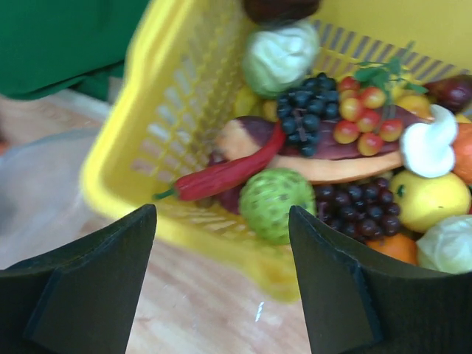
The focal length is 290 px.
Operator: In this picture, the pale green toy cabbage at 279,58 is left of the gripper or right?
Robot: right
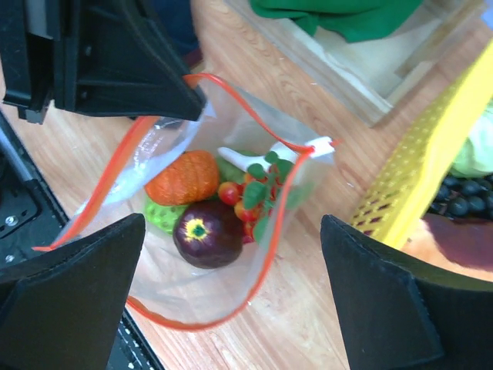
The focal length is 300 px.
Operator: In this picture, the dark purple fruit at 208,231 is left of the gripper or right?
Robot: left
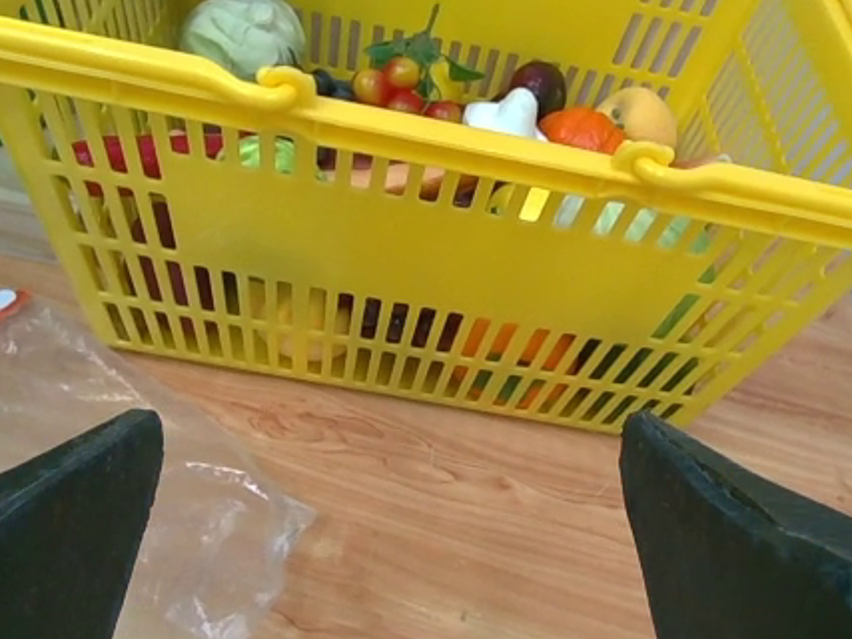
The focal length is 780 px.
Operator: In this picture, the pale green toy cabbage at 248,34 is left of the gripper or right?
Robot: left
